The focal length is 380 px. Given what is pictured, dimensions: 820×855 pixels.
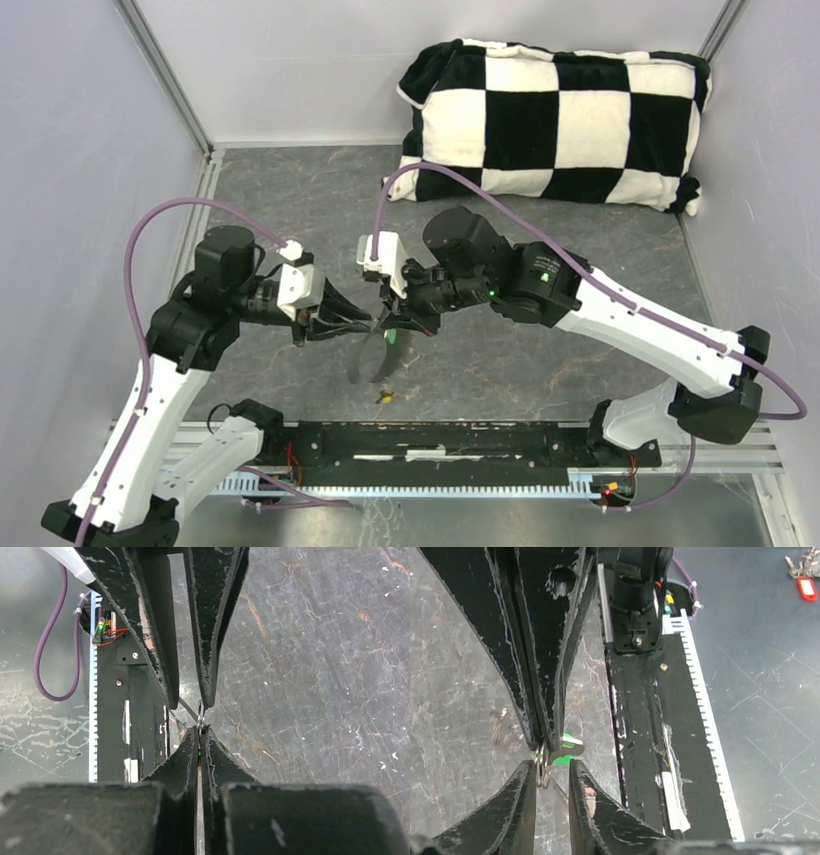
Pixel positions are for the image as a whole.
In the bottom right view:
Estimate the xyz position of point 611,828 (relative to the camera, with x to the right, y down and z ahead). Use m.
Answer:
(-0.001, 0.028, 0.082)

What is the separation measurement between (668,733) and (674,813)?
0.103 meters

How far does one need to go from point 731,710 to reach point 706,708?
0.103 ft

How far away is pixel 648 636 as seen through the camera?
0.576 meters

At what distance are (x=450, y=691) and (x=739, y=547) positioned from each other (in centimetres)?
54.8

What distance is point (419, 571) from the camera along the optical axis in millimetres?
640

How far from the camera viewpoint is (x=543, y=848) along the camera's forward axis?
1.360ft

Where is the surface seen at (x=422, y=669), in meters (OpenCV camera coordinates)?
(-0.286, -0.047, 0.530)

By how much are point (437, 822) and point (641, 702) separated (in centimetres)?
30.3

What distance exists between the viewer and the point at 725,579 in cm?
66.4

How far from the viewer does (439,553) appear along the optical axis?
95 mm

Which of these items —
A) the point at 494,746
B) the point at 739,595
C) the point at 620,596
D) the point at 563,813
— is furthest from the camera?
the point at 739,595

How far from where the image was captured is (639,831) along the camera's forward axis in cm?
8.1

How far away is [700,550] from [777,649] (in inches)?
9.28

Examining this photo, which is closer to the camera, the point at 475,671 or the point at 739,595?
the point at 475,671

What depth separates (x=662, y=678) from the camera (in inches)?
21.55

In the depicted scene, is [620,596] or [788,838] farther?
[620,596]

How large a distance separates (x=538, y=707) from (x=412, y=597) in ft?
1.945

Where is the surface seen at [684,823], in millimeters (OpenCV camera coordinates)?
(78, 141, 442)

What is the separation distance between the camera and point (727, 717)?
1.712ft

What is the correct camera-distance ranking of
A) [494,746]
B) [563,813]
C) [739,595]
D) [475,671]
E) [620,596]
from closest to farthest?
[563,813] < [494,746] < [475,671] < [620,596] < [739,595]

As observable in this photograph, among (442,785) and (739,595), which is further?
(739,595)

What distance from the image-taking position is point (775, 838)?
44.2 centimetres
